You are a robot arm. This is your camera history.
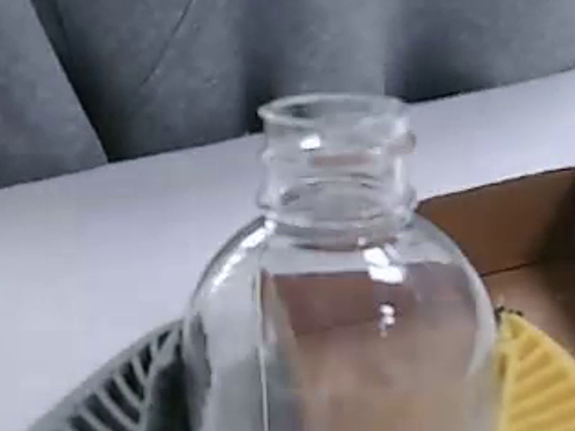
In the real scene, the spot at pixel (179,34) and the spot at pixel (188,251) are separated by 14.2 cm, point to point.
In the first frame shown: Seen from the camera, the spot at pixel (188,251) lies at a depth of 44.5 cm.
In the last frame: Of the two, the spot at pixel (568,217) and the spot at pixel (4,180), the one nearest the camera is the spot at pixel (568,217).
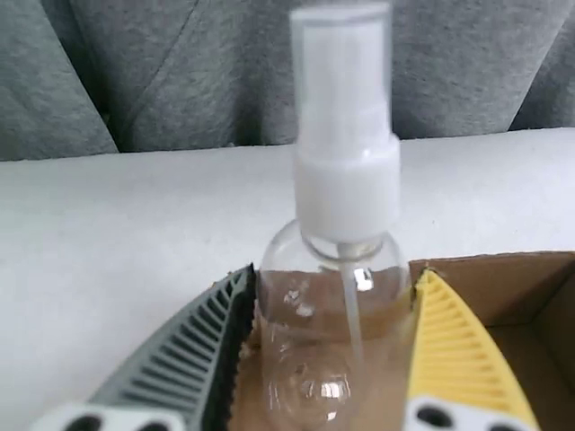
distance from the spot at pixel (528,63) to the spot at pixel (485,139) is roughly 6.6 cm
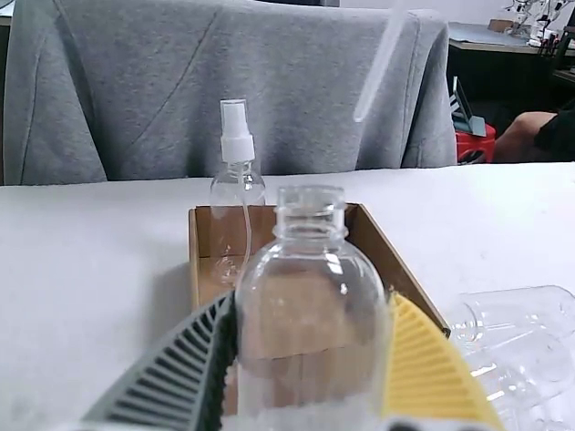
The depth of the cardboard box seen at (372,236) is 36.3 cm.
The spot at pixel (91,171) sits 49.6 cm from the camera.
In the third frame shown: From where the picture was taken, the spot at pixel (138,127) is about 48.0 cm away.
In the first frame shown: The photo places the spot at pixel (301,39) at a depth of 49.8 cm.
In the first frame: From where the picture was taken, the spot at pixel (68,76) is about 51.7 cm away.
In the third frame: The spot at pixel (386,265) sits 33.8 cm from the camera.
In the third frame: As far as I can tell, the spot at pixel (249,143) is 30.7 cm from the camera.
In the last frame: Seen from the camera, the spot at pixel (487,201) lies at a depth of 49.9 cm.
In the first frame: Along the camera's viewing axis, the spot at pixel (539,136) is 48.5 cm out.
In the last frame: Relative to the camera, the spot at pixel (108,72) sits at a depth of 44.3 cm.
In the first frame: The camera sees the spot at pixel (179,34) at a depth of 50.0 cm.
